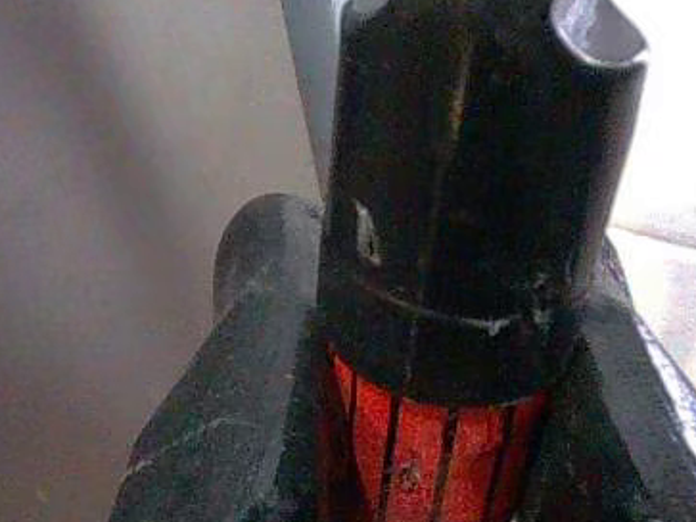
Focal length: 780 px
Q1. Order the point at column 190, row 93 and the point at column 493, row 428 by distance to the camera: which is closest? Reply in plain English.
A1. The point at column 493, row 428 is in front.

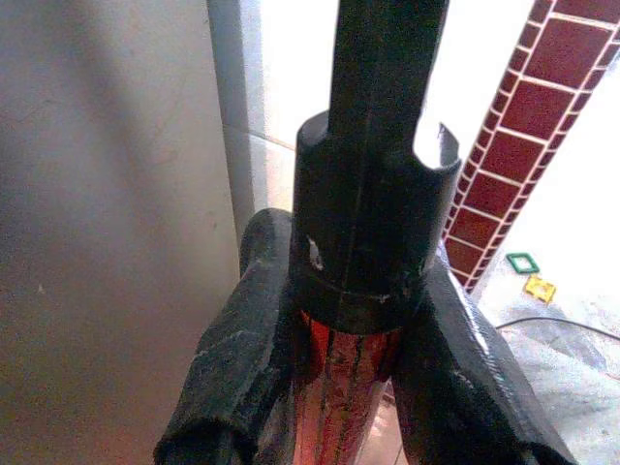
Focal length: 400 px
Q2. Order the point at column 138, row 195 and the point at column 274, row 49 by distance to the camera: which is closest? Reply in plain English.
A2. The point at column 138, row 195 is in front.

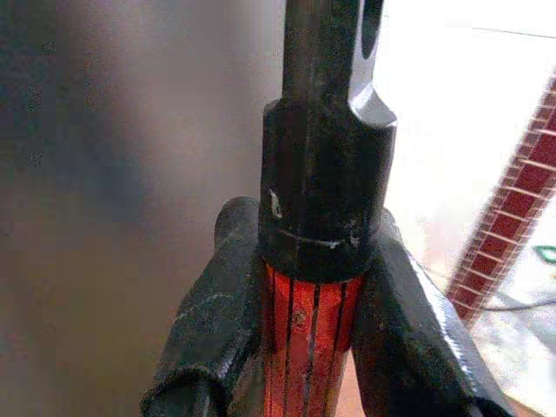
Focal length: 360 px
Q3. Order the point at column 240, row 259 and the point at column 510, row 241 by distance to the camera: which is closest? Reply in plain English.
A3. The point at column 240, row 259 is in front.

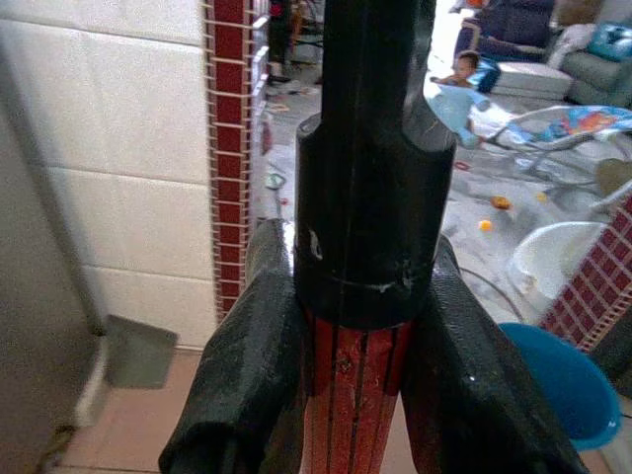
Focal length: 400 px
Q4. Order the point at column 206, row 275 and the point at column 574, row 335 by distance to the camera: which is closest? Reply in plain English.
A4. The point at column 206, row 275 is in front.

